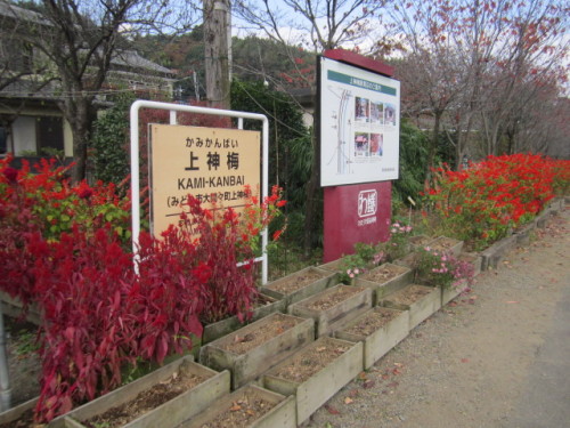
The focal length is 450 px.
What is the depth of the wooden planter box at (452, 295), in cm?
505.5
